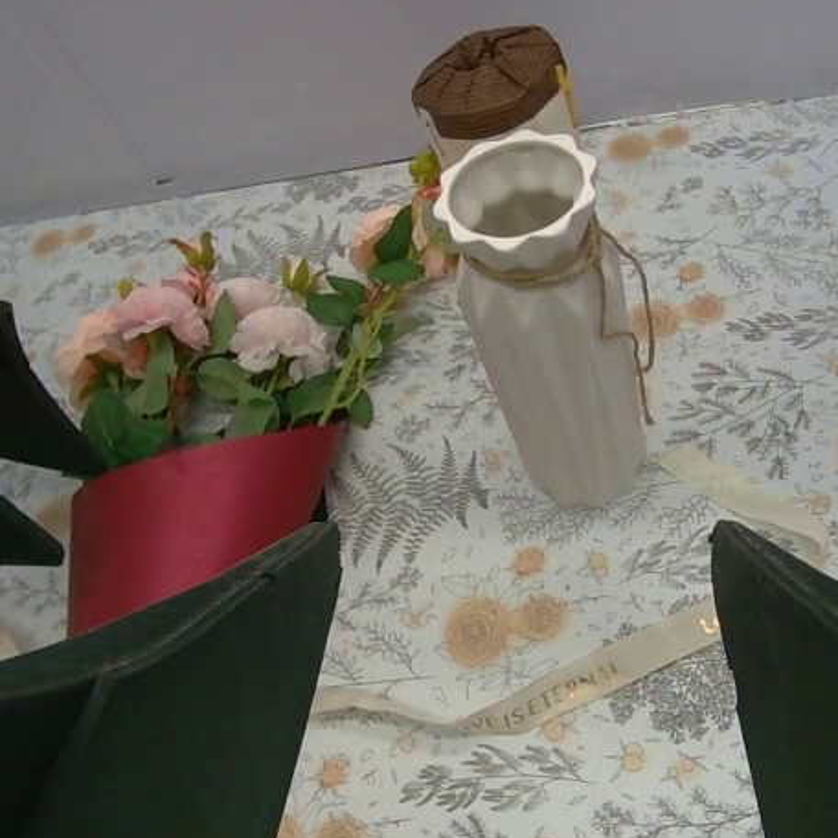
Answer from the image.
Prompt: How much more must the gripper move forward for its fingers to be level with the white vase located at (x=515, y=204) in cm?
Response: 21.9 centimeters ahead.

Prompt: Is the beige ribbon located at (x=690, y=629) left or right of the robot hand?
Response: Right, I think.

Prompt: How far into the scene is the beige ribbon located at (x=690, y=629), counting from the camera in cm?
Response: I'd estimate 43.1 centimeters.

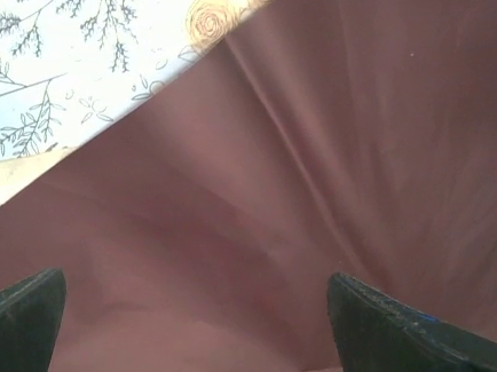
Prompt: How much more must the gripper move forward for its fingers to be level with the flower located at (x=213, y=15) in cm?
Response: 18.9 centimeters ahead.

